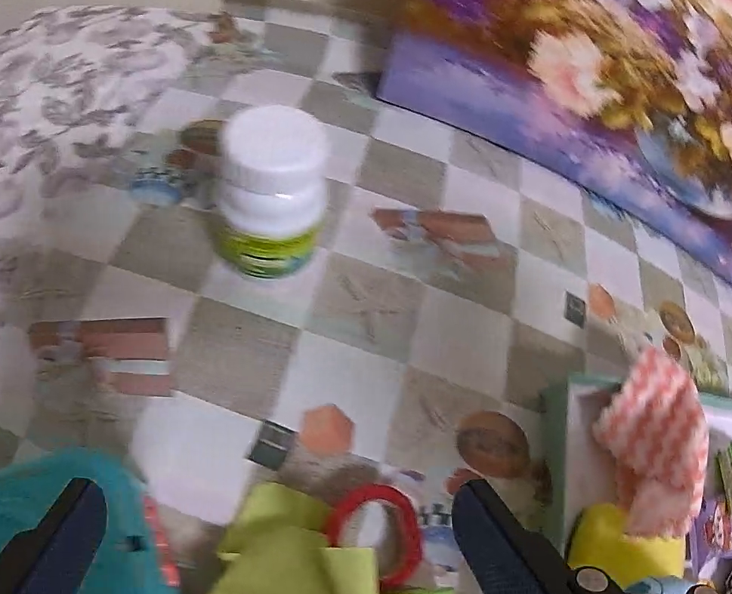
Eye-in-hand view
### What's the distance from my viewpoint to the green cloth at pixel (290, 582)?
0.178 m from the camera.

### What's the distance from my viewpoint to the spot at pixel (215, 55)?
0.398 m from the camera.

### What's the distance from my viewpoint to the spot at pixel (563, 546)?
0.216 m from the camera.

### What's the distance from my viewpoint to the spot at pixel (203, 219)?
0.298 m from the camera.

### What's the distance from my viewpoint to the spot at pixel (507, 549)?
0.083 m from the camera.

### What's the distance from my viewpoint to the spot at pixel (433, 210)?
0.346 m from the camera.

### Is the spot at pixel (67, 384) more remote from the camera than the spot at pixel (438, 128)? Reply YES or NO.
NO

